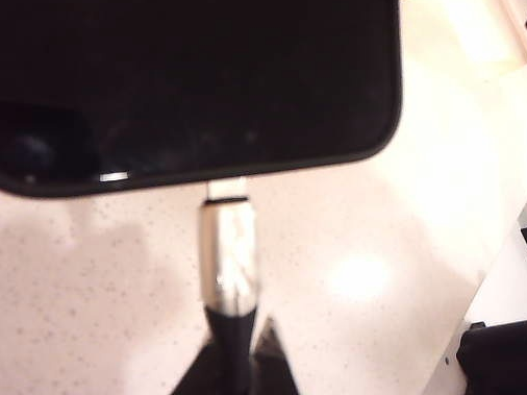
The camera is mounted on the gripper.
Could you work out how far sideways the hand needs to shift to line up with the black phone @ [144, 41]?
About 14 millimeters to the left.
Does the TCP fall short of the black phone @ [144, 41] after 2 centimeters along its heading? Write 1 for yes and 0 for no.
0
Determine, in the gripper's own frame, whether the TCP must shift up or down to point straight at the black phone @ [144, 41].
Shift up.
